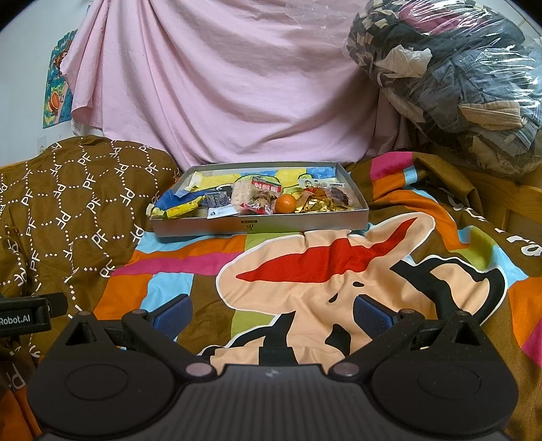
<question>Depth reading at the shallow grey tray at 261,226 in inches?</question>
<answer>15.0</answer>
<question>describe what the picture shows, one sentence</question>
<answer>An open black gripper faces a grey tray of snacks and an orange fruit on a bed with a colourful patterned blanket, with a pink cloth and a bulging clear plastic bag behind.</answer>
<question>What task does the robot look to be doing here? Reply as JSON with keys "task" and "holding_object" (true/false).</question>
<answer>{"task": "picking items from a tray on a bed", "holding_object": false}</answer>
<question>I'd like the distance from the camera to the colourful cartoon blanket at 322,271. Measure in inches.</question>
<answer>13.3</answer>
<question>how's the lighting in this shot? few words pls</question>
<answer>Bright and fairly even</answer>
